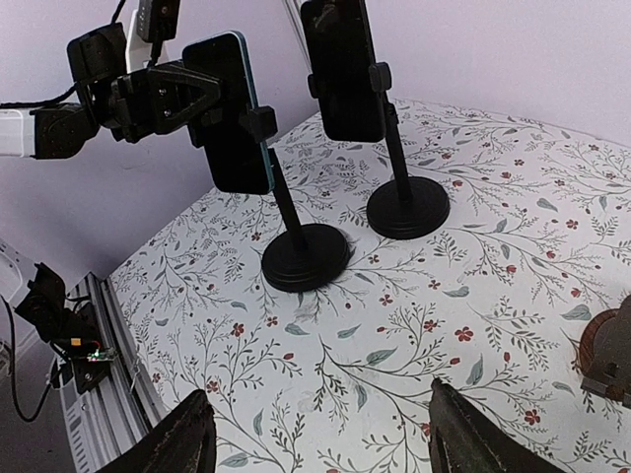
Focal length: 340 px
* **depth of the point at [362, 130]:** 0.306 metres
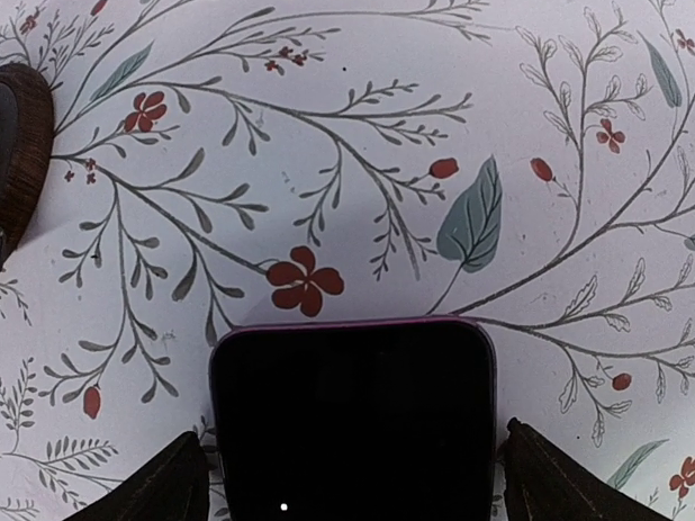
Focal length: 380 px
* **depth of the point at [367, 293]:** 0.098 metres
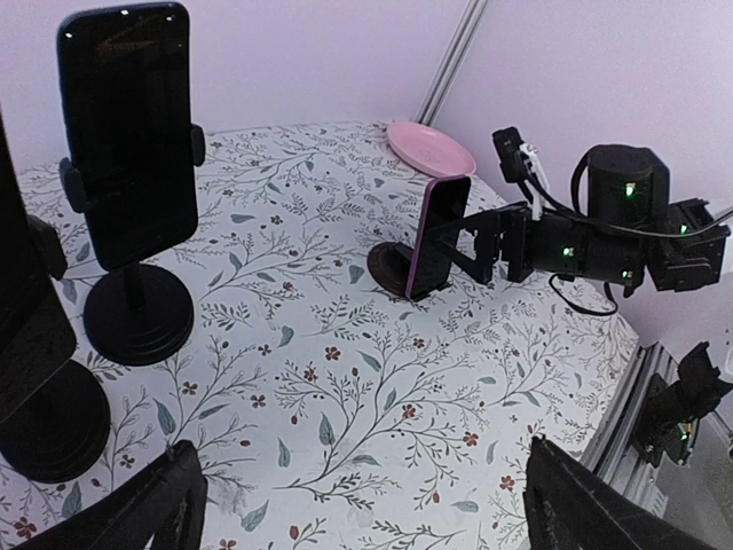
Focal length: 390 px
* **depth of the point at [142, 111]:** 0.168 metres
